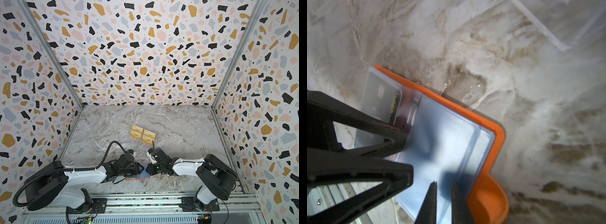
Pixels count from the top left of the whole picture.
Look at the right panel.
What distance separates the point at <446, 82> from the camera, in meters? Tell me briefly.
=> The point at <446, 82> sits 0.104 m from the camera.
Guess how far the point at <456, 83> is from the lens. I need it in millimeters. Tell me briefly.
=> The point at <456, 83> lies at roughly 101 mm from the camera.
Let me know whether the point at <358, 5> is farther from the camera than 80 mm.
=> yes
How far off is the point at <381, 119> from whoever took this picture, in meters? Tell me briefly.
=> From where the picture was taken, the point at <381, 119> is about 0.120 m away.
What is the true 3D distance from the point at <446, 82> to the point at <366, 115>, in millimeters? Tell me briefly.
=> The estimated distance from the point at <366, 115> to the point at <446, 82> is 67 mm.
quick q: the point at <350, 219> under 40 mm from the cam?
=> no
